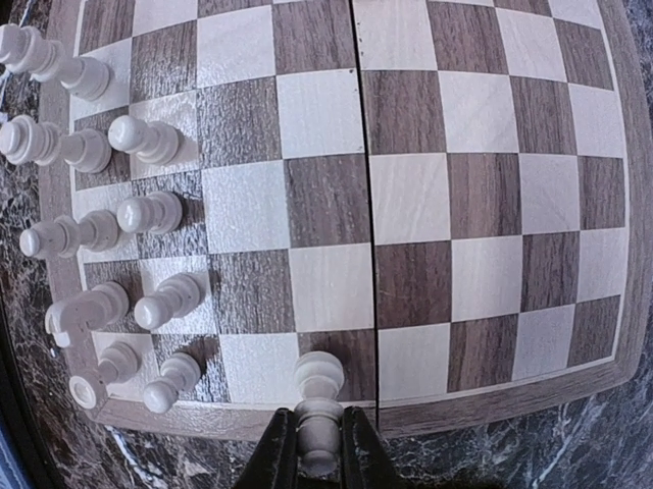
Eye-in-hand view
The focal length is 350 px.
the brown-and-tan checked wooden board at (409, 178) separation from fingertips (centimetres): 8.3
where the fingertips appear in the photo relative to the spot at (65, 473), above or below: above
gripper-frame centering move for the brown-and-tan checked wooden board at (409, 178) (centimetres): 3.1 right; 5.8 up
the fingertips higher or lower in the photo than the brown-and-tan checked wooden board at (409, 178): lower
